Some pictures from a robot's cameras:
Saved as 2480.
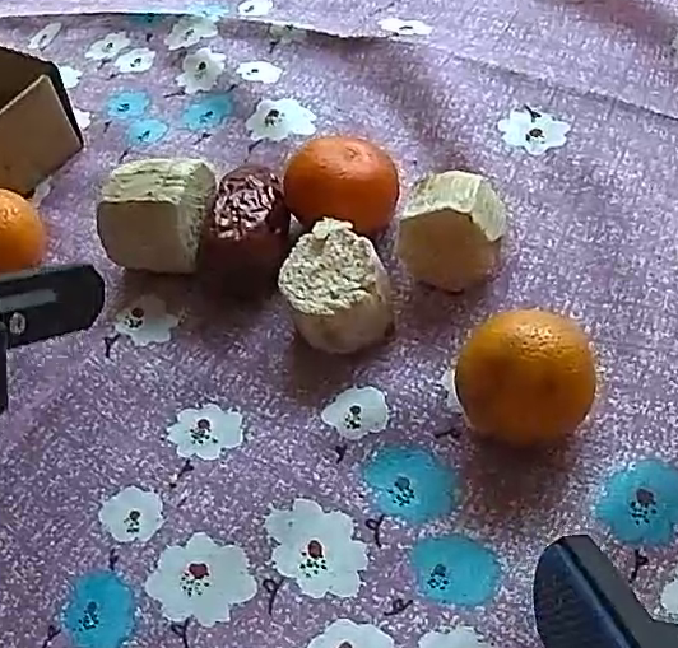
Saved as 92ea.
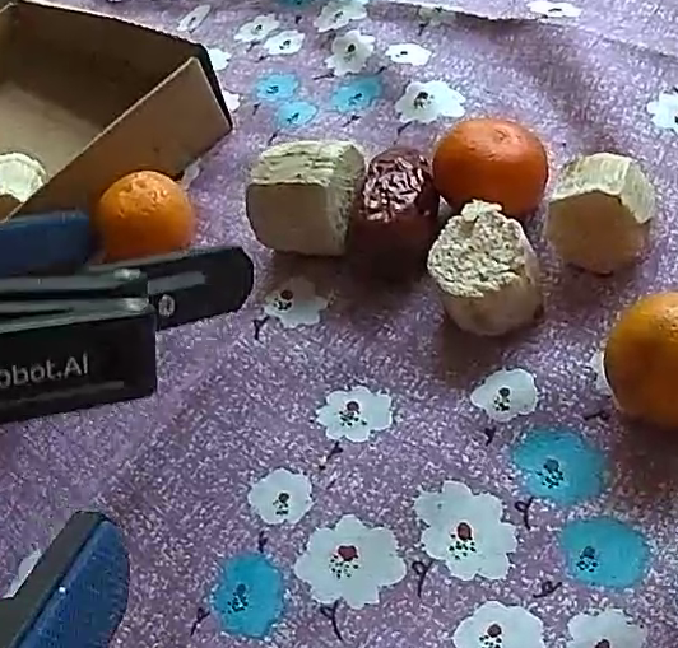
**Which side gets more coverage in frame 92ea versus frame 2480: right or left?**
Left.

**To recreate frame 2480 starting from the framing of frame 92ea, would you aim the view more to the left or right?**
Right.

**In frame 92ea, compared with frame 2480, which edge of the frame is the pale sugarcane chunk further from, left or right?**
Left.

